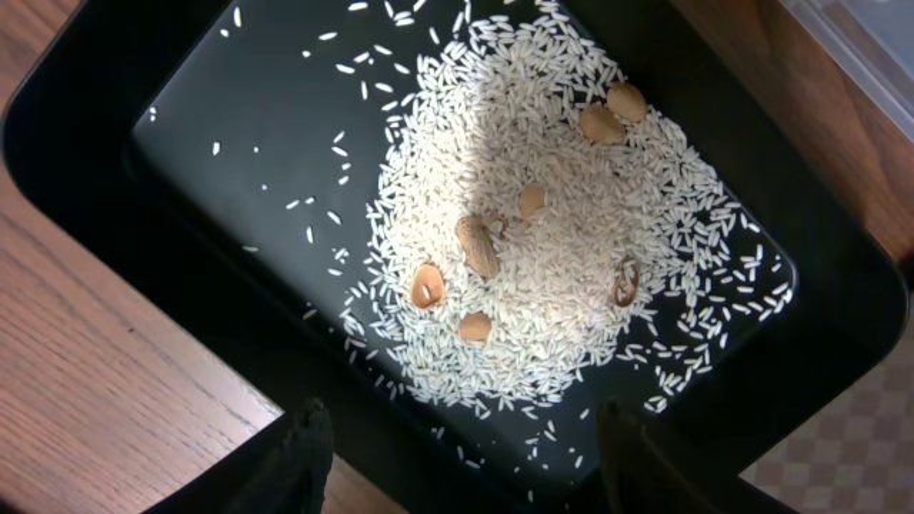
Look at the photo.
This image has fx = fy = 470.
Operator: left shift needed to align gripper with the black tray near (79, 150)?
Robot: Yep
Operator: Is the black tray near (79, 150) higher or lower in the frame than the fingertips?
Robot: The black tray near (79, 150) is higher in the frame.
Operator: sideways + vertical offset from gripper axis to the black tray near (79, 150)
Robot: The gripper should go 13.9 cm left and 3.4 cm up.
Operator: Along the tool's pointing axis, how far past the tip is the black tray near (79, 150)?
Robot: It's 9.7 cm.
